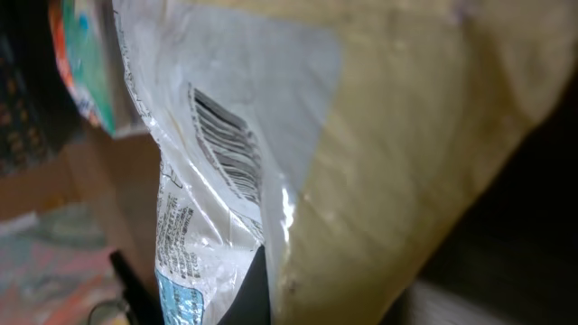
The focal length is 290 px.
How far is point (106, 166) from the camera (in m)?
0.370
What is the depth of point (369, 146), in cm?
6.5
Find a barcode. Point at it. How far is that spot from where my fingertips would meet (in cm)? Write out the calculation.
Where the fingertips would meet: pixel (285, 268), depth ≈ 9.5 cm
Barcode: pixel (228, 134), depth ≈ 8.5 cm
Forward = object depth − fingertip depth = 8.5 − 9.5 = -1.0 cm
Right of the fingertips ≈ -1.7 cm
Down from the fingertips ≈ -4.2 cm
Straight-line distance = √(forward² + right² + down²) = √((-1.0)² + (-1.7)² + (-4.2)²) = 4.6 cm
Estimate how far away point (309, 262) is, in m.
0.069
